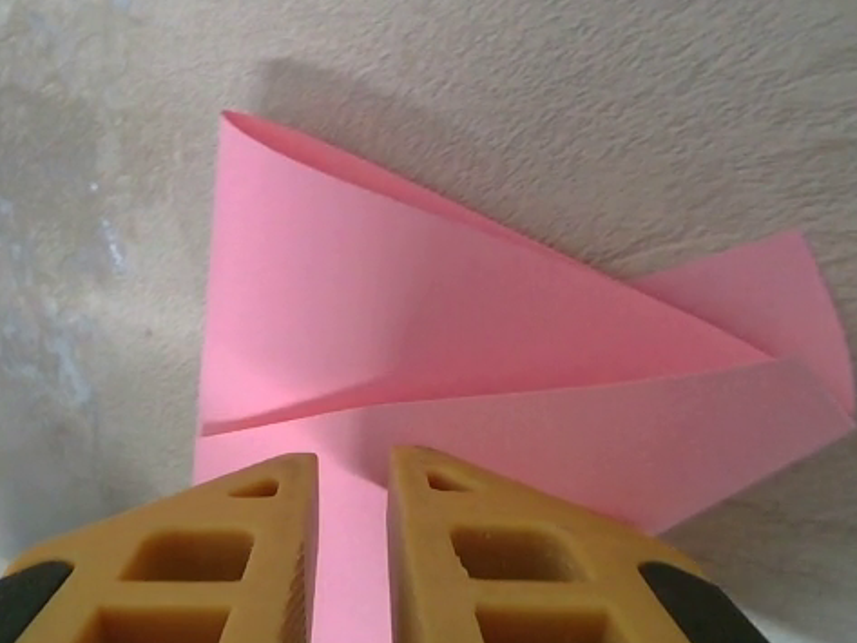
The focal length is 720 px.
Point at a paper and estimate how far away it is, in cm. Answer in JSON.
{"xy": [381, 317], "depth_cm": 9.2}
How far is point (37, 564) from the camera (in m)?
0.064
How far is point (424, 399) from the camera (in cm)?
9.0
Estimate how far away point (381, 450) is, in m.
0.096
